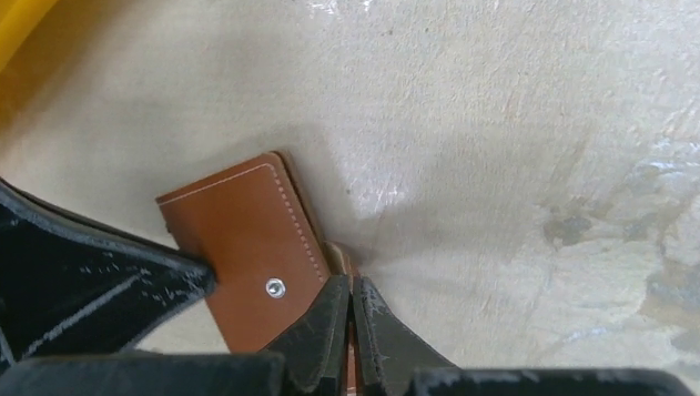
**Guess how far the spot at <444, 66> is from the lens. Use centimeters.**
17 cm.

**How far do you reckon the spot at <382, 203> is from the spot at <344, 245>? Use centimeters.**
3 cm.

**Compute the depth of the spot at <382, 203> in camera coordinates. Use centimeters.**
19 cm.

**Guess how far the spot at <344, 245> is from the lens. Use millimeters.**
205 mm.

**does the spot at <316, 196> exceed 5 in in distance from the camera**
Yes.

